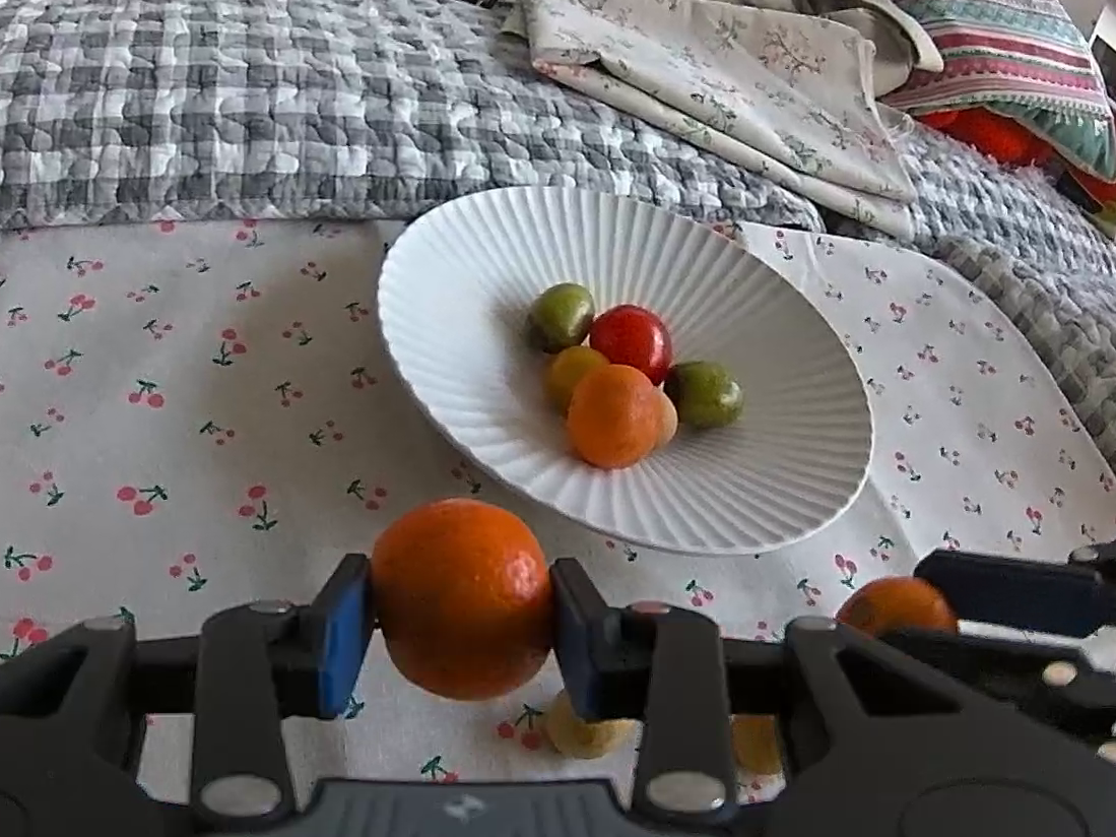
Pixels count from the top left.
**Question:** From where this photo was taken, how far away is the striped pillow seen at 1016,58?
**Answer:** 526 mm

**Question:** How much jaw opening does the smaller orange seen at 615,421 require?
**Answer:** 35 mm

**Question:** I'd like the distance from the camera to the smaller orange seen at 615,421.
**Answer:** 261 mm

